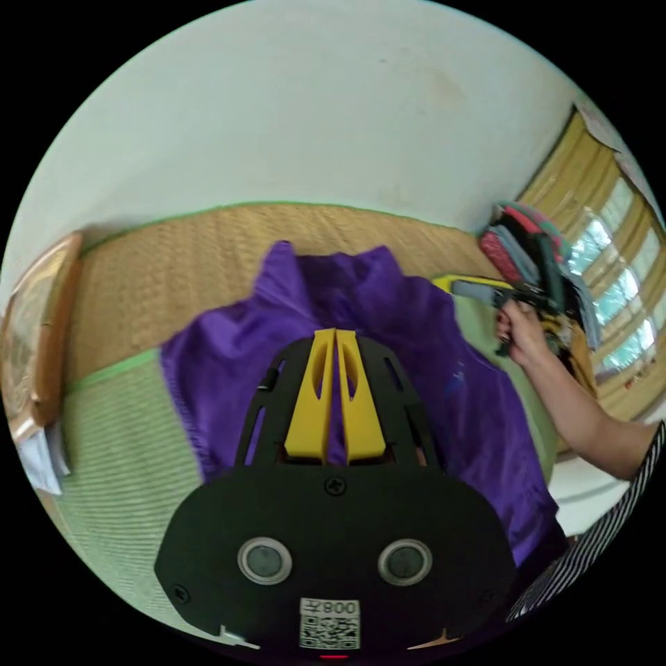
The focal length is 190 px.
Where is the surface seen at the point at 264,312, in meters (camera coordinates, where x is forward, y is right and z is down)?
(0.254, -0.097, -0.037)

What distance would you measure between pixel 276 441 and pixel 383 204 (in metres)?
0.800

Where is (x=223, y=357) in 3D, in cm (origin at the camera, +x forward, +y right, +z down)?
(23.2, -14.8, 2.3)

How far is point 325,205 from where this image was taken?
1.680ft

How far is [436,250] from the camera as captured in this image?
655 millimetres

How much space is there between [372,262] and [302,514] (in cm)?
42.7

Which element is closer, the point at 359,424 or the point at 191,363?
the point at 359,424

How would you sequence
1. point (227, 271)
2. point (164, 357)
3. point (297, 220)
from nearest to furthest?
point (164, 357), point (227, 271), point (297, 220)

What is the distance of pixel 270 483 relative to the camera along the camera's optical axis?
0.047 m

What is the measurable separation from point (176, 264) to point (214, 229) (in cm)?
12.1

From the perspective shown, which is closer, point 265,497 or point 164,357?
point 265,497

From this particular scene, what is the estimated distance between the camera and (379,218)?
0.597m

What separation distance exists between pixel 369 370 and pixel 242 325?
20.8 cm

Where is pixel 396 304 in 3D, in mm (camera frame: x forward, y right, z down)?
(362, 116, -67)

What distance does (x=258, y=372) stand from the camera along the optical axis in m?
0.243

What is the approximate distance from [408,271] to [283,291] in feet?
1.273

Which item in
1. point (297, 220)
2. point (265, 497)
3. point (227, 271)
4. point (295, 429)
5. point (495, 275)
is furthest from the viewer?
point (495, 275)

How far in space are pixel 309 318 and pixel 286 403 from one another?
8.19 inches

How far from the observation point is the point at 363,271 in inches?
15.21

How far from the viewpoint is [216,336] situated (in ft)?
0.770

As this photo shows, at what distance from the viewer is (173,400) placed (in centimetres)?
19.0

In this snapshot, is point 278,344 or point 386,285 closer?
point 278,344

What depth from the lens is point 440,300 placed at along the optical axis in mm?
388
